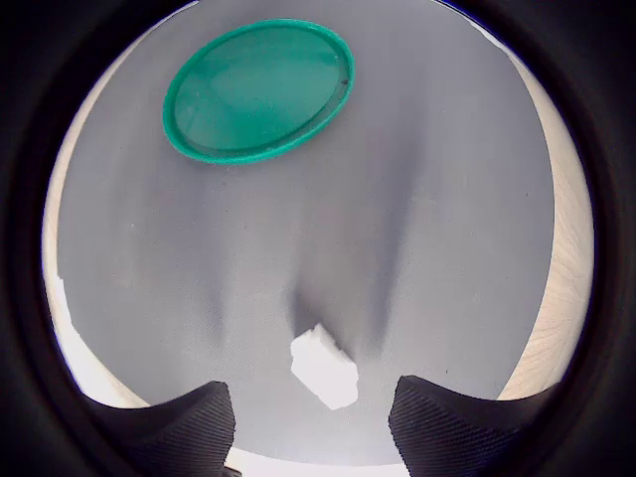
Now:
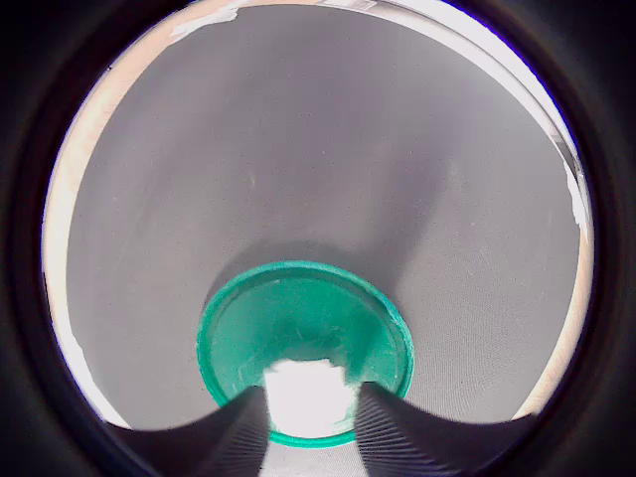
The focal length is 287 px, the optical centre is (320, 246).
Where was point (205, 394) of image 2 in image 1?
[160, 150]
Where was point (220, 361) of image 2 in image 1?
[182, 98]
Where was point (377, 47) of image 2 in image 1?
out of view
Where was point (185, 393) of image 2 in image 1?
[141, 168]
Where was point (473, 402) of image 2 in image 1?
[460, 112]
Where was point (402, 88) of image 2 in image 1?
out of view
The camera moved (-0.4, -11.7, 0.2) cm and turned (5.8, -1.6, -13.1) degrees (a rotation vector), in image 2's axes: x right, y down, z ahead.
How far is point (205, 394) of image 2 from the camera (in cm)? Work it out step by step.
In image 1: (160, 150)
Lens distortion: too large to triangulate
Depth ≈ 9.9 cm
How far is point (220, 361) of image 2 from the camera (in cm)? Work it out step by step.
In image 1: (182, 98)
Lens distortion: too large to triangulate
Depth ≈ 9.7 cm
